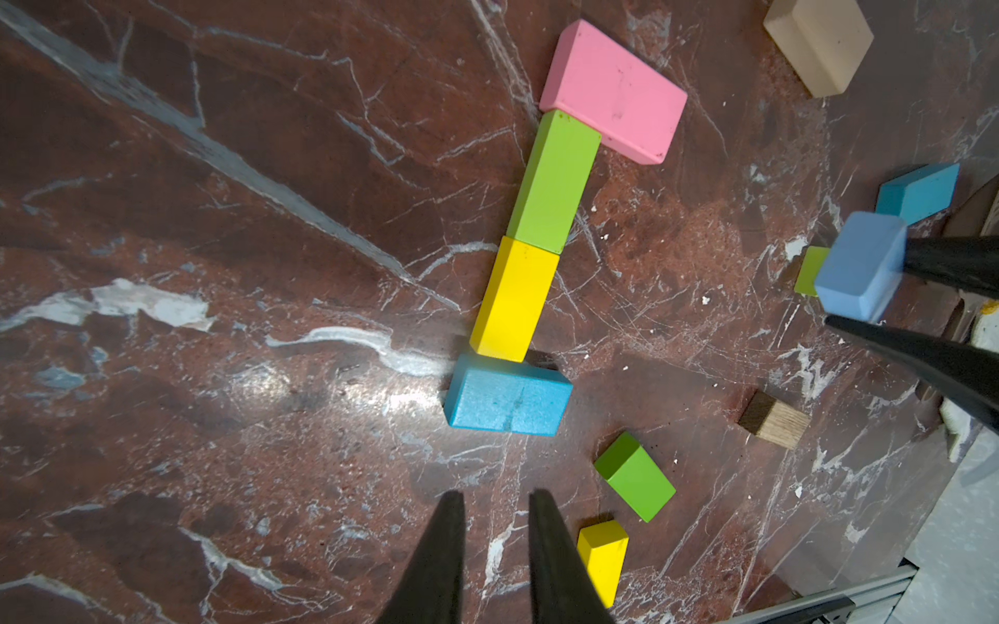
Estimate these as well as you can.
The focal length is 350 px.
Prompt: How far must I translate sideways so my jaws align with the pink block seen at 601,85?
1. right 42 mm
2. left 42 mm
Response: 1

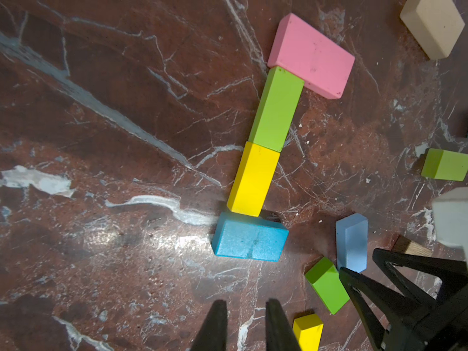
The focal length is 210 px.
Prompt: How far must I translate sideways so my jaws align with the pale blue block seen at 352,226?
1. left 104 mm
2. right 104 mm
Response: 2

